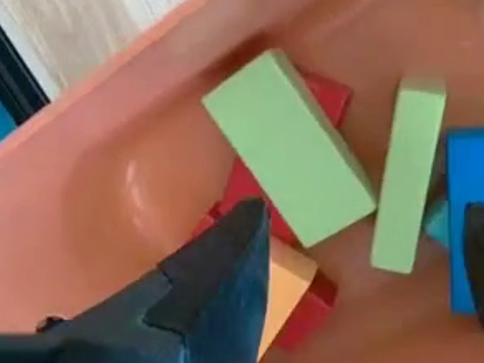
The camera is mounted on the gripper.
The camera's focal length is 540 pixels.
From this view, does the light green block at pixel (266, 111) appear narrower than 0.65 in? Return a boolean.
false
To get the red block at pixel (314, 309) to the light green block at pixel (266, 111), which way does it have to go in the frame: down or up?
up
